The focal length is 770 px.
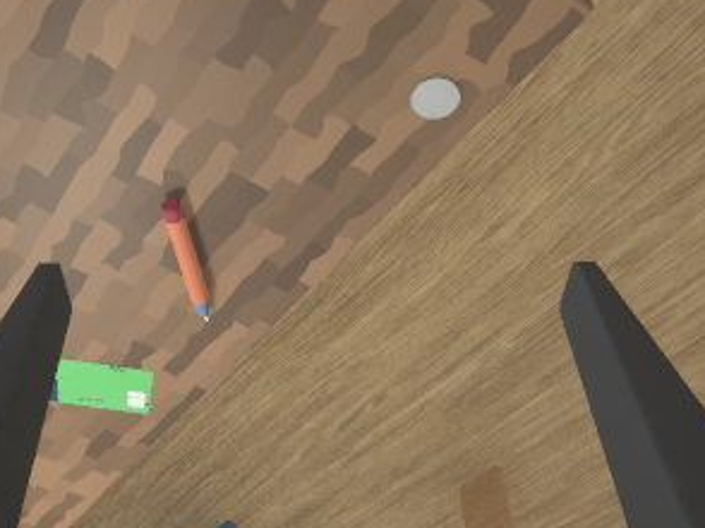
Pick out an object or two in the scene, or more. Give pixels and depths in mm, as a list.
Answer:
- coin (435,97): 400 mm
- marker (185,255): 466 mm

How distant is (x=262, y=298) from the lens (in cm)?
51.3

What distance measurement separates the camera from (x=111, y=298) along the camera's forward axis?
0.510 m

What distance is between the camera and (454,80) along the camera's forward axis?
1.297ft

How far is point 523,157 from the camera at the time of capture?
1.630m
